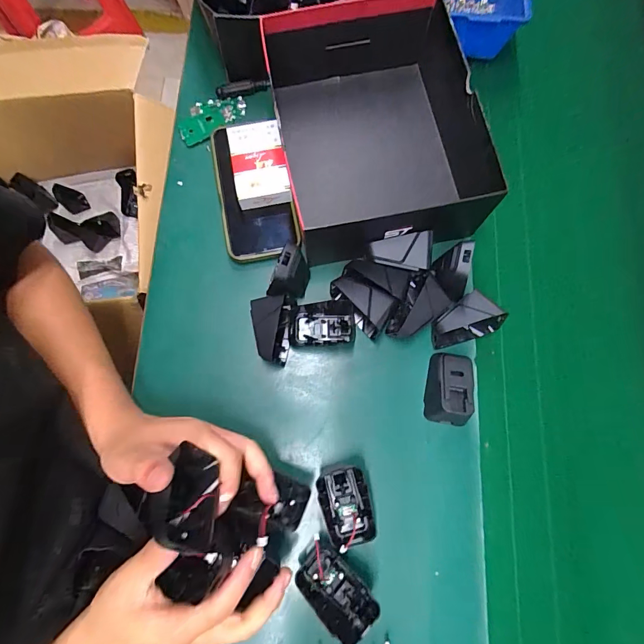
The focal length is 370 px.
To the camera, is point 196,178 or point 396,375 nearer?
point 396,375

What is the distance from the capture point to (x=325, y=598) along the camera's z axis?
324mm

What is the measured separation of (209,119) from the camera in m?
0.439

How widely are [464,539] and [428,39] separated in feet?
1.727

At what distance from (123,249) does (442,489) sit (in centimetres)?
76.1

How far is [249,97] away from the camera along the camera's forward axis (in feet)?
1.470

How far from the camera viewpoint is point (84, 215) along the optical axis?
826 mm

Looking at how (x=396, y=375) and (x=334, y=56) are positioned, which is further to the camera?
(x=334, y=56)

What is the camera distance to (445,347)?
0.382 m

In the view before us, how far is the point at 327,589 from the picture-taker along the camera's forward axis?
330 millimetres

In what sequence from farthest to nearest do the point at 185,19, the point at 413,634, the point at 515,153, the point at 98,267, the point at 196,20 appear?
the point at 185,19
the point at 98,267
the point at 515,153
the point at 196,20
the point at 413,634

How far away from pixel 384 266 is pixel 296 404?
164 mm

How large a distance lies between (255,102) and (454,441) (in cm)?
44.3

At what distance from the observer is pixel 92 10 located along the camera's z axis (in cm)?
146.2

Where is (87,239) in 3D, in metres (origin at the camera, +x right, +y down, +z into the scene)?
(-0.497, -0.174, 0.791)

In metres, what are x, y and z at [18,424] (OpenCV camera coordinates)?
(-0.199, 0.067, 0.245)

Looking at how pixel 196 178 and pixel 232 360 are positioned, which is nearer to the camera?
pixel 232 360

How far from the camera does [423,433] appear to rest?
0.369 meters

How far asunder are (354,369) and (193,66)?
38.7 centimetres

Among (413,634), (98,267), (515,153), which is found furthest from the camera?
(98,267)

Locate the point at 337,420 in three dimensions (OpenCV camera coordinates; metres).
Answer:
(0.016, 0.098, 0.374)

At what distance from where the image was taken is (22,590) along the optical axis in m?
0.246

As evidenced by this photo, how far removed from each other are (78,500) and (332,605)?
0.228 m
